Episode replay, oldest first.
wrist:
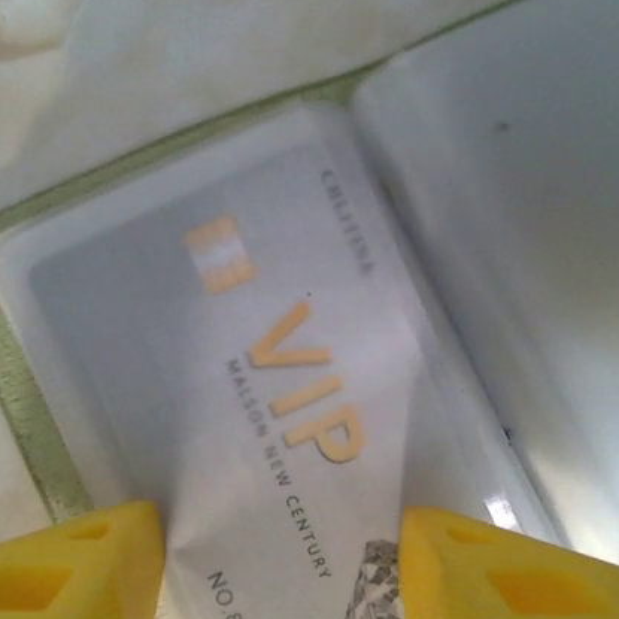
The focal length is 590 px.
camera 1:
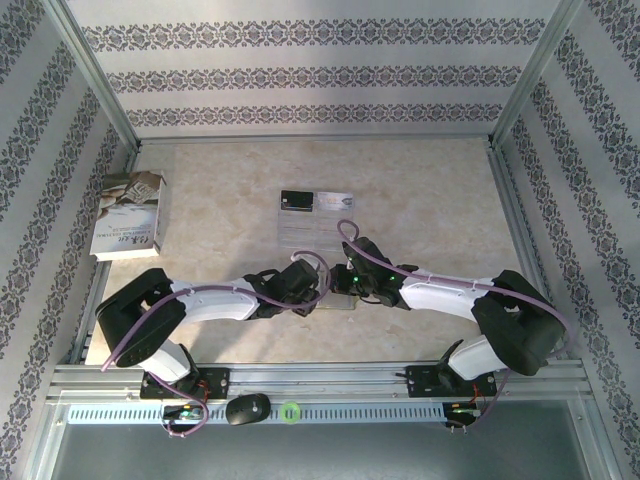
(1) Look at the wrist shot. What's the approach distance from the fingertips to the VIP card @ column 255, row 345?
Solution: 1.5 centimetres
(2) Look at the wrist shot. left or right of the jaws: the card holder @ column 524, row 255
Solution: Right
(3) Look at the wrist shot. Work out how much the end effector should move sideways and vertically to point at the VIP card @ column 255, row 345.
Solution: Left 0.4 centimetres, up 2.6 centimetres
